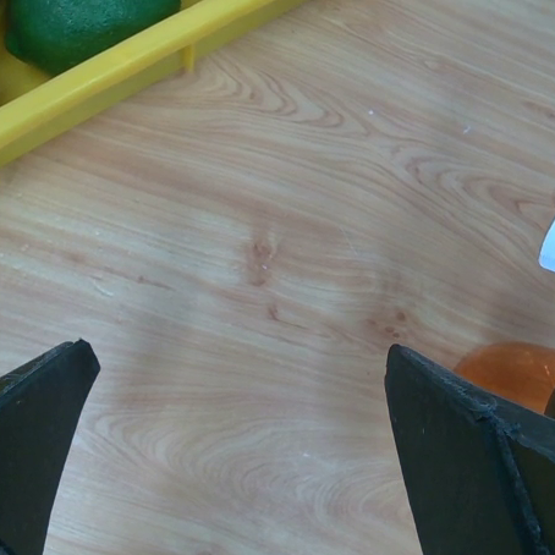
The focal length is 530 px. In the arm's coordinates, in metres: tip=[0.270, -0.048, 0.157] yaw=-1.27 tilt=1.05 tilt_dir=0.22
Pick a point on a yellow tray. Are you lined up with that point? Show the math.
Yellow tray: pixel (43, 105)
Where the gripper would land if lowered vertically: (196, 364)
Offset right in the image ≈ -0.075 m
Offset up in the image ≈ 0.112 m
Image right, in the arm's axes = (cos(yaw), sin(yaw)) = (cos(-1.27), sin(-1.27)) = (0.296, -0.955)
Image up, in the arm's axes = (-sin(yaw), cos(yaw)) = (0.955, 0.296)
Move = offset right × image right + offset up × image up = -0.075 × (0.296, -0.955) + 0.112 × (0.955, 0.296) = (0.085, 0.105) m
Goal = tip + move = (0.270, -0.048) + (0.085, 0.105) = (0.355, 0.057) m
Distance to move = √(0.085² + 0.105²) = 0.135 m
Lined up (within 0.02 m)? 0.135 ≥ 0.02, so no
